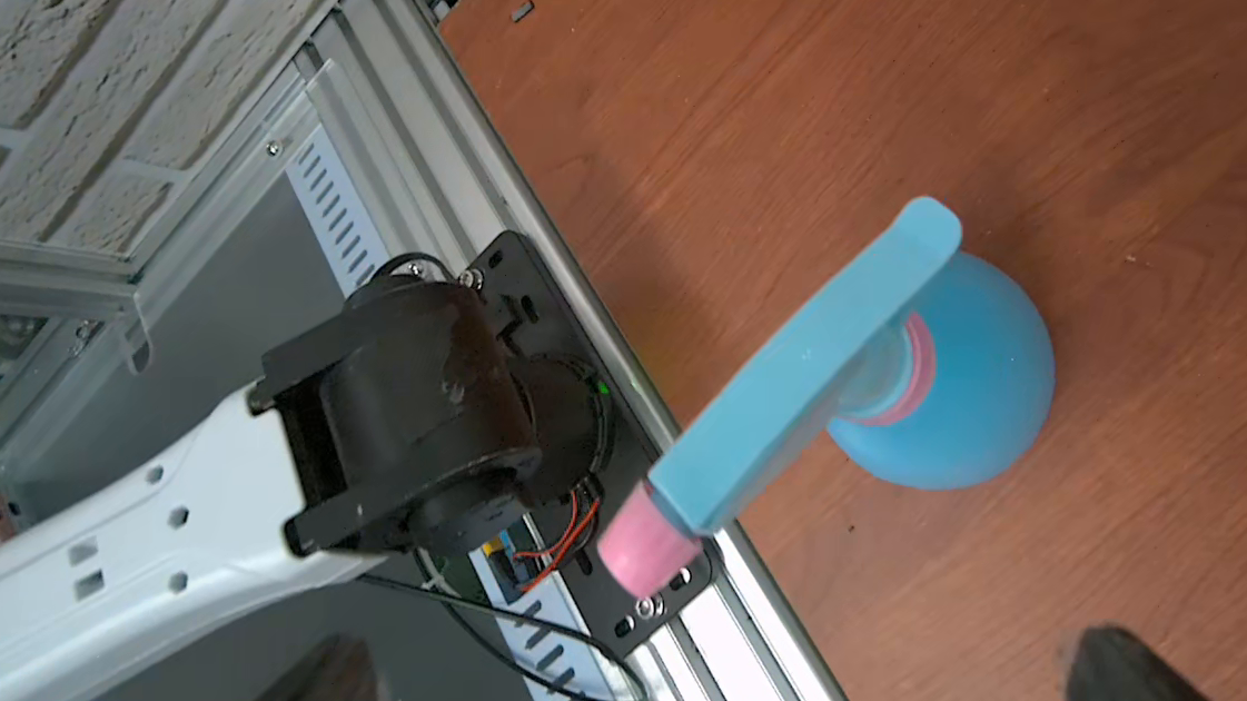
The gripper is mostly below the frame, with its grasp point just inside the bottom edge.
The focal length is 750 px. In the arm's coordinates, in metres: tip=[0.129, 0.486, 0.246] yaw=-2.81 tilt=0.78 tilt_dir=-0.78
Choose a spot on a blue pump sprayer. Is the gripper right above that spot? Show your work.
Blue pump sprayer: at (911, 362)
Spot straight below the gripper: (959, 509)
Gap right in the picture: about 0.011 m (as if seen from straight overhead; perspective puts the point's pixel left of the landing spot)
Gap up in the picture: about 0.043 m
Picture right, in the arm's axes = (cos(yaw), sin(yaw)) = (cos(-2.81), sin(-2.81)) = (-0.946, -0.326)
Picture up, in the arm's axes = (-sin(yaw), cos(yaw)) = (0.326, -0.946)
Move = gap right * picture right + gap up * picture up = 0.011 * (-0.946, -0.326) + 0.043 * (0.326, -0.946) = (0.004, -0.044) m
Target = tip + move = (0.129, 0.486) + (0.004, -0.044) = (0.133, 0.442) m
Length of the move = sqrt(0.004^2 + (-0.044)^2) = 0.044 m
Lined up (within 0.02 m)? 0.044 >= 0.02, so no
